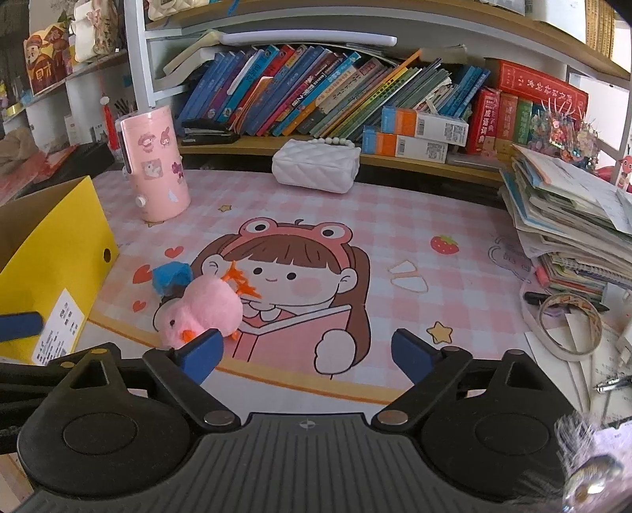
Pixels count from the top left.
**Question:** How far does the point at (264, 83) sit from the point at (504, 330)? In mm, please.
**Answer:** Close to 533 mm.

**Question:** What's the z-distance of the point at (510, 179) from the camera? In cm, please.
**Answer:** About 33.0 cm.

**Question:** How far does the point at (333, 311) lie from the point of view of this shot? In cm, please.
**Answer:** Its depth is about 26.1 cm.

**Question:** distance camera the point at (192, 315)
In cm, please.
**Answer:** The depth is 20.5 cm.

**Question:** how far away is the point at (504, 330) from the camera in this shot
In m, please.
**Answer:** The camera is 0.230 m from the point at (504, 330).

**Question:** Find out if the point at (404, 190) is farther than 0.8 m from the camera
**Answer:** No

